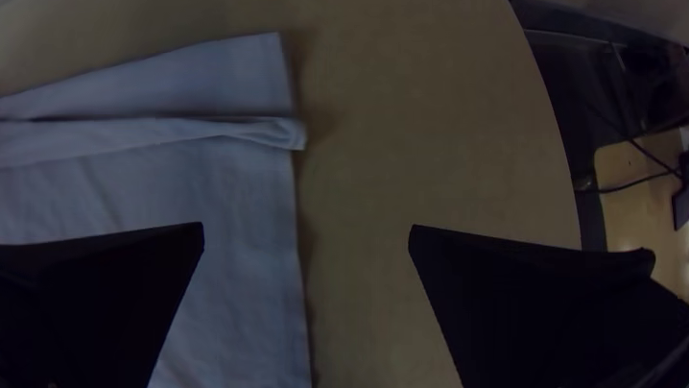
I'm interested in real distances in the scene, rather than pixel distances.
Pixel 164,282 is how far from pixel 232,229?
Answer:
184mm
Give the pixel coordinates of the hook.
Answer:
hook not visible
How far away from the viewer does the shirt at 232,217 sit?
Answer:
257mm
